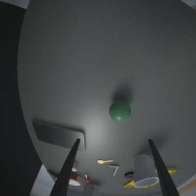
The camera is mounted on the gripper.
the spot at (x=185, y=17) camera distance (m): 0.102
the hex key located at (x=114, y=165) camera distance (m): 0.281
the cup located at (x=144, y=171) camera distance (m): 0.193
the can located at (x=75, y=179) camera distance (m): 0.325
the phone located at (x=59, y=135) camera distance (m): 0.245
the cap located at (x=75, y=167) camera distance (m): 0.293
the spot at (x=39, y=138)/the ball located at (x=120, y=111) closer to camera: ball located at (x=120, y=111)
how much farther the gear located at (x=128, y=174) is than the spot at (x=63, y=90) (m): 0.090
